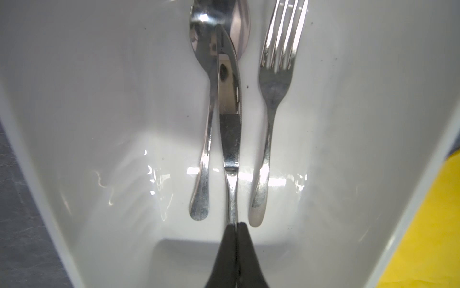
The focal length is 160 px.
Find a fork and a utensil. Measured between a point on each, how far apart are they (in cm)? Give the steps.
Fork: pixel (277, 61), depth ≈ 11.1 cm
Utensil: pixel (227, 70), depth ≈ 10.7 cm
Difference across the image ≈ 3.4 cm
Depth difference = 11.1 - 10.7 = 0.4 cm
Total distance = sqrt(difference across the image^2 + depth difference^2) = sqrt(3.4^2 + 0.4^2) = 3.4 cm
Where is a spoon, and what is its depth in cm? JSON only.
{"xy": [211, 13], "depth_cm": 9.9}
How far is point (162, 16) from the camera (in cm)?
10.1
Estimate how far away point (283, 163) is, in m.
0.137
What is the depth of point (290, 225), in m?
0.160
